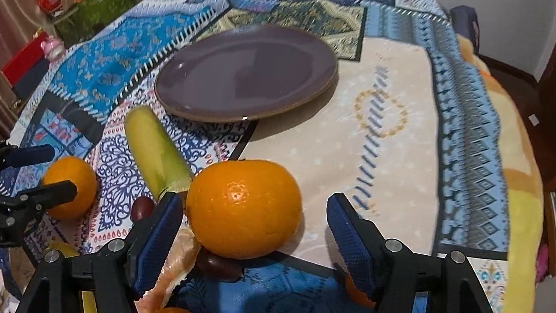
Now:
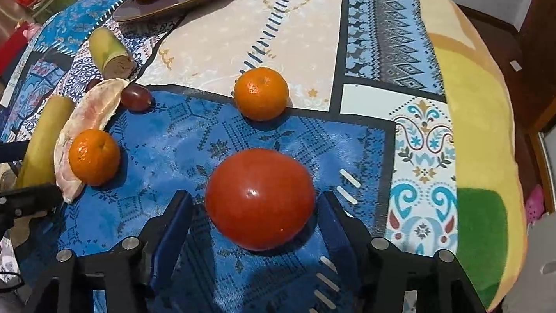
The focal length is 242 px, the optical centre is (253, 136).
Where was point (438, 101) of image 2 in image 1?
[502, 261]
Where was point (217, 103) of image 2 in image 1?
[320, 278]
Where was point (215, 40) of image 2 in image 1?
[308, 177]
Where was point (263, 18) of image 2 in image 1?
[359, 145]
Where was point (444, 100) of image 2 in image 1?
[507, 256]
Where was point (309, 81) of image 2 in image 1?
hidden
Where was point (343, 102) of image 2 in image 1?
hidden
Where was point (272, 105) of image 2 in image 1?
hidden
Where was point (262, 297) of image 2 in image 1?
out of view
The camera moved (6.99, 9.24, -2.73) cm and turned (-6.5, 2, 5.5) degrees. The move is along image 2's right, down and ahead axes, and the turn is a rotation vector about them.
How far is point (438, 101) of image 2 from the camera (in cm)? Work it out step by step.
Same point in image 1: (502, 261)
Lens distortion: too large to triangulate
Estimated depth ≈ 13.2 cm
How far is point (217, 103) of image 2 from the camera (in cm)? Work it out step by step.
Same point in image 1: (320, 278)
Lens distortion: too large to triangulate
Estimated depth ≈ 16.5 cm
